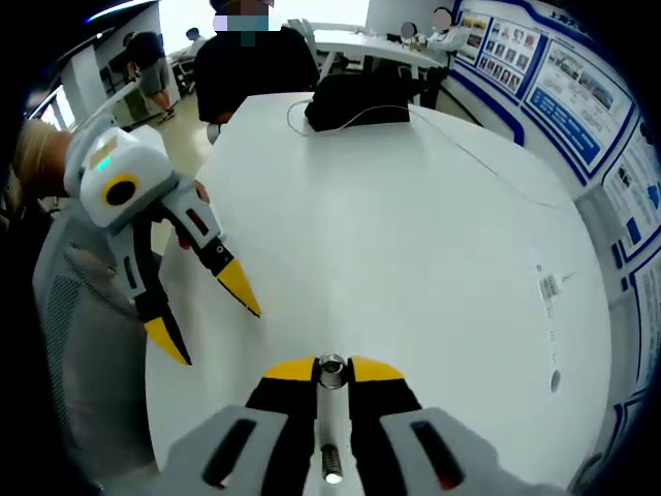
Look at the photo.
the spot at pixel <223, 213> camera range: 0.255m
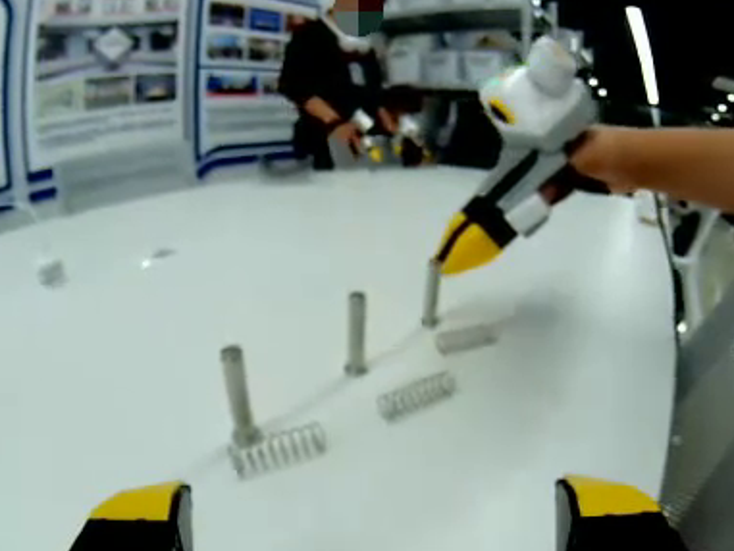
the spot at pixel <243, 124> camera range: 2.331m
